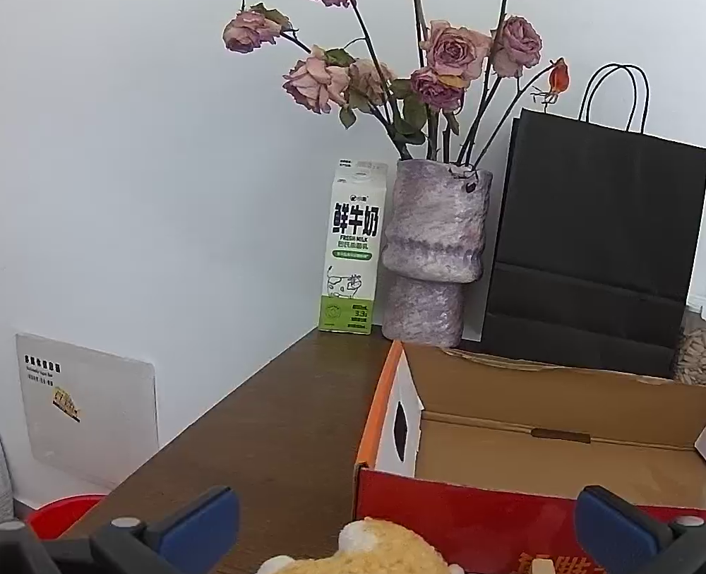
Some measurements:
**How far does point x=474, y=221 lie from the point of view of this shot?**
647 millimetres

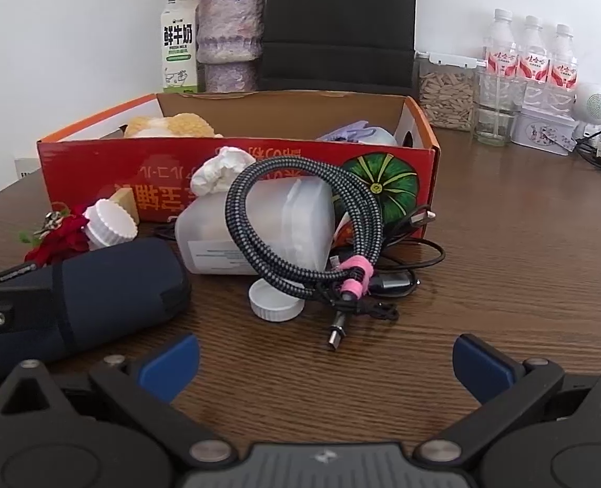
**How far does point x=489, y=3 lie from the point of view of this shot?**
554 millimetres

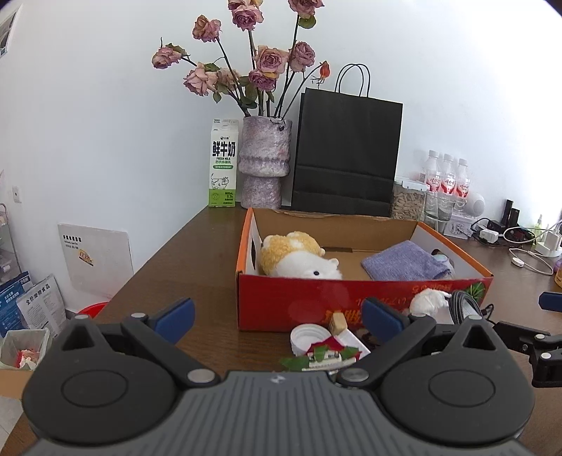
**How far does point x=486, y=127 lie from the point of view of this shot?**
629 millimetres

